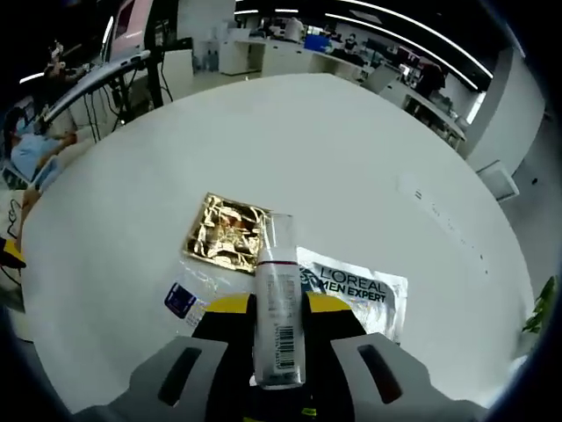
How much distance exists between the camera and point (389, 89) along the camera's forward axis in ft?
4.238

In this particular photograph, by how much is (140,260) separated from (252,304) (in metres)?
0.114

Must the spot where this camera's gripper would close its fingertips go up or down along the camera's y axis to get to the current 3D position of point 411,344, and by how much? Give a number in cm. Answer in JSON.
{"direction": "down", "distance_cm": 7.2}

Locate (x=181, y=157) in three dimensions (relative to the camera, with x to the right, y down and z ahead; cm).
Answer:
(-12.3, -7.0, 20.9)

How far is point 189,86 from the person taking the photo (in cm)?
139.6

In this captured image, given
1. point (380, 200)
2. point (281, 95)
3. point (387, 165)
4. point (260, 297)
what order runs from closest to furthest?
point (260, 297) → point (380, 200) → point (387, 165) → point (281, 95)

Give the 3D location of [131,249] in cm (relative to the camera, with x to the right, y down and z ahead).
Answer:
(-13.8, 3.5, 13.3)

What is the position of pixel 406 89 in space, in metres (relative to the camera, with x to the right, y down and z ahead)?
(1.512, -1.450, 1.435)

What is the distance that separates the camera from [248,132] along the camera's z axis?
10.02 inches

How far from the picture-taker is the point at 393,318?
0.402 feet

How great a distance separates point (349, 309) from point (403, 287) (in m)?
0.111

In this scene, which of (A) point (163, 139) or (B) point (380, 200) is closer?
(B) point (380, 200)

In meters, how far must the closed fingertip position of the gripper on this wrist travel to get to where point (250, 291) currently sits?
0.032

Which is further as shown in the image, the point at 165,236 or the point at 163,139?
the point at 163,139

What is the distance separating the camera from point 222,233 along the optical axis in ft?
0.503

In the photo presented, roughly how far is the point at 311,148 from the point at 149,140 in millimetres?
251

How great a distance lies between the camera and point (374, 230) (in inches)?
7.11

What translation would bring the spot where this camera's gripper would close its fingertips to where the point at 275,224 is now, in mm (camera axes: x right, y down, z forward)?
(-13, -46, 8)

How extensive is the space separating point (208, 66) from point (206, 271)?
13.200 ft

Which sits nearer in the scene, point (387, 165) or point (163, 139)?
point (163, 139)

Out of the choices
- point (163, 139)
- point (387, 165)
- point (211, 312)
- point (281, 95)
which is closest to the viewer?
point (211, 312)

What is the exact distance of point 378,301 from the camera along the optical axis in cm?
13.2

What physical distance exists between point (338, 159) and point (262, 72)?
2.774 m

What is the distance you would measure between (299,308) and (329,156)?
20.6cm

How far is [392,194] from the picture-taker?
219 mm

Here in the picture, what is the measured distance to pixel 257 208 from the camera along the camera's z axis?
0.174 meters

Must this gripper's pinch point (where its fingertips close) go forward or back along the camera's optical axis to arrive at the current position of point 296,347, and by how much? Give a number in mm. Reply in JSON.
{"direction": "back", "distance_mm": 47}
